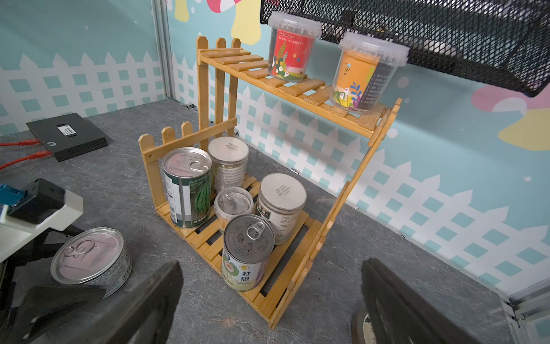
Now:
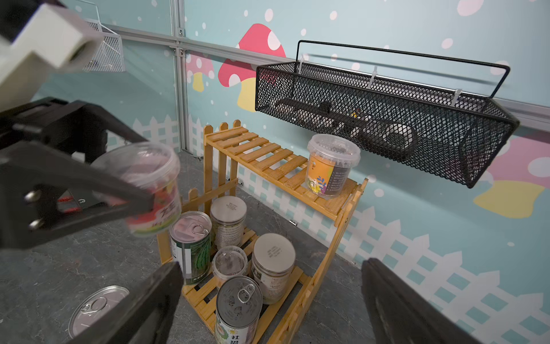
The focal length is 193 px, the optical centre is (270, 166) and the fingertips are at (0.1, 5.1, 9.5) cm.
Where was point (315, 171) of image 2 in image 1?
[349, 77]
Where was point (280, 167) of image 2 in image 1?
[297, 85]
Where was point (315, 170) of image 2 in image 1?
[348, 75]
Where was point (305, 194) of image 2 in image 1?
[332, 109]
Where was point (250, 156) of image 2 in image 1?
[258, 73]
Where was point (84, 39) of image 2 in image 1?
out of view
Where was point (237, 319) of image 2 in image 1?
[248, 255]
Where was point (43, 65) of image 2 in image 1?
out of view
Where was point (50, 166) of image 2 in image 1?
out of view
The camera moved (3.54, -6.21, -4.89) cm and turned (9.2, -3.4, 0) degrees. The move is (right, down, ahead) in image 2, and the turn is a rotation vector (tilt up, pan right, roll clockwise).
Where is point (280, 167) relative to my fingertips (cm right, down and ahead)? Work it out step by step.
Match in image 1: (297, 85)
Lens distortion: small, but non-square pixels can throw off triangulation
Depth by eye ≈ 32.6 cm
Right of the camera = (x − centre x) × depth / focal length = (280 − 270) × 32.6 / 193 = 1.7 cm
Down from the camera = (y − centre y) × depth / focal length = (167 − 166) × 32.6 / 193 = 0.2 cm
Offset = (right, down, depth) − fingertips = (1.7, 0.2, 32.6) − (0.1, 5.1, 9.5) = (1.6, -4.9, 23.1) cm
Would closing now pinch that exact spot? no
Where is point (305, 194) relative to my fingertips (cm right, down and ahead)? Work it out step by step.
Match in image 1: (332, 109)
Lens distortion: small, but non-square pixels can throw off triangulation
Depth by eye ≈ 27.9 cm
Right of the camera ≈ 5.0 cm
Down from the camera ≈ 3.7 cm
Offset = (right, down, depth) − fingertips = (5.0, 3.7, 27.9) − (0.1, 5.1, 9.5) = (4.9, -1.4, 18.4) cm
Would closing now pinch that exact spot? no
